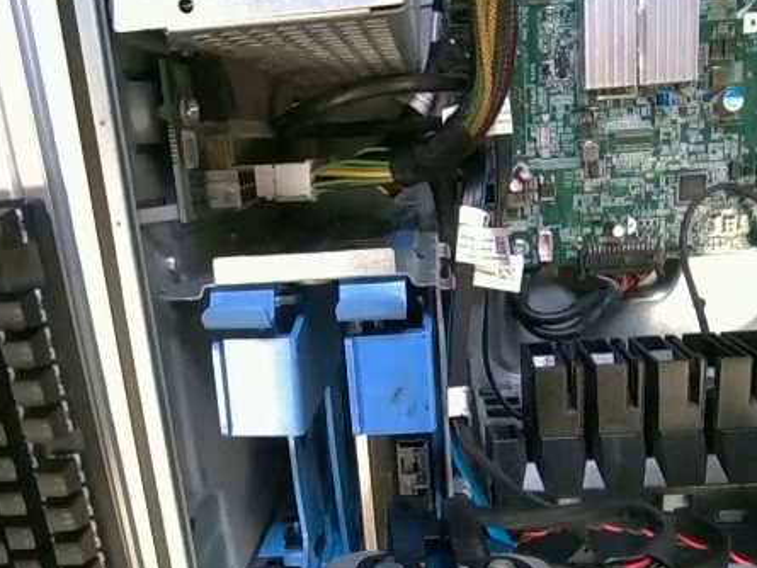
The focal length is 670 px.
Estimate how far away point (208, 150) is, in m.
0.190
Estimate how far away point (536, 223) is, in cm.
29.2
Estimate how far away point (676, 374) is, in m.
0.226
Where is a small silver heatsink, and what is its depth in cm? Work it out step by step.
Location: (640, 22)
Opposite edges: (584, 28), (698, 28)
Size in pixels = 698 − 584 = 114 px
Actual size ≈ 4.3 cm
Depth = focal length × actual size ÷ size in pixels = 670 × 4.3 ÷ 114 = 25.3 cm
